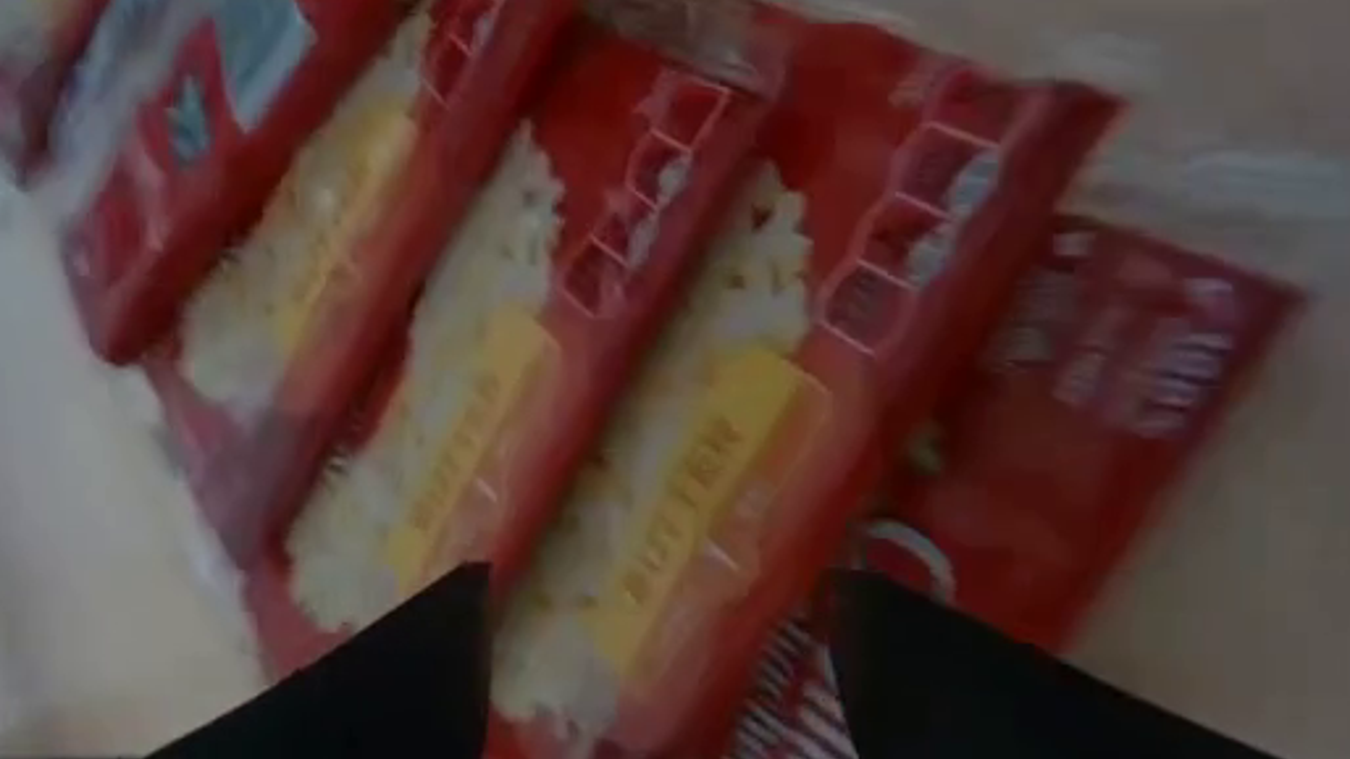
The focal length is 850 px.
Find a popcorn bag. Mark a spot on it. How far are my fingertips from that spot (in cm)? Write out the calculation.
Where the fingertips would meet: pixel (678, 610), depth ≈ 11.0 cm
Popcorn bag: pixel (923, 153), depth ≈ 13.9 cm
Ahead = object depth - fingertip depth = 13.9 - 11.0 = 2.9 cm
Right of the fingertips ≈ 4.3 cm
Down from the fingertips ≈ -7.0 cm
Total distance = √(ahead² + right² + down²) = √(2.9² + 4.3² + (-7.0)²) = 8.7 cm
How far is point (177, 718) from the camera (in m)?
0.28
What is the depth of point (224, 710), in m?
0.27
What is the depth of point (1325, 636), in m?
0.15
